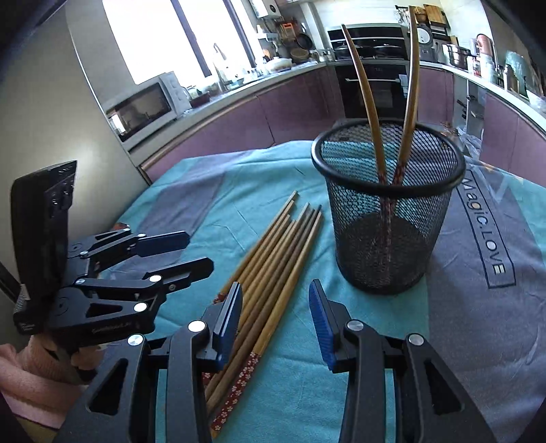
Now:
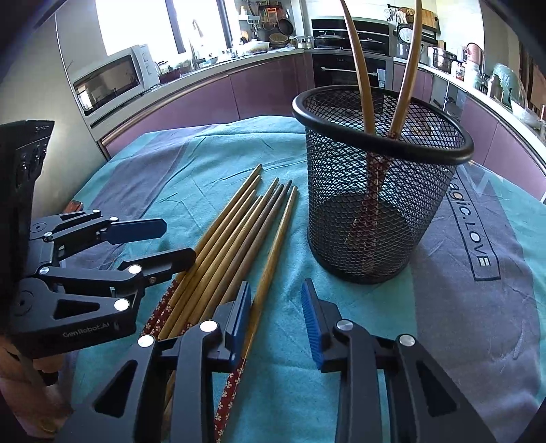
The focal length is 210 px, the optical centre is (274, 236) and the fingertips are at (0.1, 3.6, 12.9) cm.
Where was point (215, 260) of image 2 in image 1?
[256, 276]
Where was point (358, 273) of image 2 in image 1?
[377, 286]
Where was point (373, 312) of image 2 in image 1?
[391, 320]
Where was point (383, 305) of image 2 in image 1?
[400, 314]
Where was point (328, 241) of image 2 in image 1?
[351, 259]
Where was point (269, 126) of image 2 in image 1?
[301, 152]
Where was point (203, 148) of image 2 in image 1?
[242, 176]
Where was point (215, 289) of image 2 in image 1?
[256, 299]
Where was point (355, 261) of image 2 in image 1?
[374, 275]
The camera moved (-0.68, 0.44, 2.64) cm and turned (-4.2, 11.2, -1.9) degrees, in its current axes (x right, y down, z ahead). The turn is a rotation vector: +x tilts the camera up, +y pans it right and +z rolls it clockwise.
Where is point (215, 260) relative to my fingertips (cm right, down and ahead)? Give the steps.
Match in image 1: (256, 276)
Lens distortion: small
Without the rotation = (256, 276) rotated by (4.2, -11.2, 1.9) degrees = (213, 260)
Shift in x = 213 - 215 = -2 px, too small to triangulate
Depth ≈ 14.0 cm
Right of the camera ≈ -4.1 cm
Down from the camera ≈ 1.7 cm
Offset = (right, down, depth) - fingertips = (-4.1, 1.7, 14.0) - (0.1, 3.6, 12.9) = (-4.2, -1.9, 1.1) cm
Between the fingers? no
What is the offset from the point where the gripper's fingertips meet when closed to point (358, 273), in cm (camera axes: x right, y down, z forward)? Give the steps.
Match in image 1: (377, 286)
Lens distortion: too large to triangulate
Depth ≈ 11.7 cm
Right of the camera ≈ 5.0 cm
Down from the camera ≈ 2.3 cm
Offset = (right, down, depth) - fingertips = (5.0, 2.3, 11.7) - (0.1, 3.6, 12.9) = (4.9, -1.3, -1.2) cm
Between the fingers? maybe
